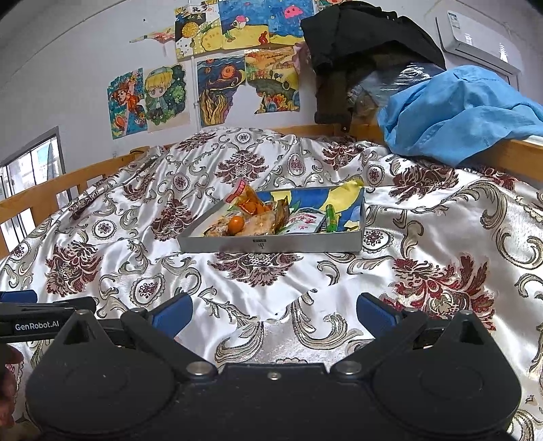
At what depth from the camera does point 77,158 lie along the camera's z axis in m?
1.209

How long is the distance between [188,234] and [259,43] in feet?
3.656

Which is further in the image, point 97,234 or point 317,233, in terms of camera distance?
point 97,234

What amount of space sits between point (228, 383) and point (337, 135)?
108.8 centimetres

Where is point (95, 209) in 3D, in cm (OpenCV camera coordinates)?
(-50.7, -6.9, 58.6)

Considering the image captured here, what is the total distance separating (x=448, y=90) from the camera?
381 mm

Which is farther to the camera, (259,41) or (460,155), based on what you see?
(259,41)

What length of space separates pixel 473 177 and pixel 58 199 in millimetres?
1073

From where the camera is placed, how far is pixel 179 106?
115.5 centimetres

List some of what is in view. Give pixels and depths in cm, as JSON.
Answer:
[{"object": "grey tray", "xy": [272, 243], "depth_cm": 41.5}]

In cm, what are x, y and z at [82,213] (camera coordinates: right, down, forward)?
(-53.5, -5.7, 55.7)

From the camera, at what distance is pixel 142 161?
3.359ft

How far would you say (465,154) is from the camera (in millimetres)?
341

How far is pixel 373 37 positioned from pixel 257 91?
0.670 metres

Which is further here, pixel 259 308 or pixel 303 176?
pixel 303 176

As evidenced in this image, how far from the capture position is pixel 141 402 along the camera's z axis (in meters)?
0.039

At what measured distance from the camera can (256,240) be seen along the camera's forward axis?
0.422 meters

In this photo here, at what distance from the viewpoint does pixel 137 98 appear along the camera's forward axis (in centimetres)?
111.3
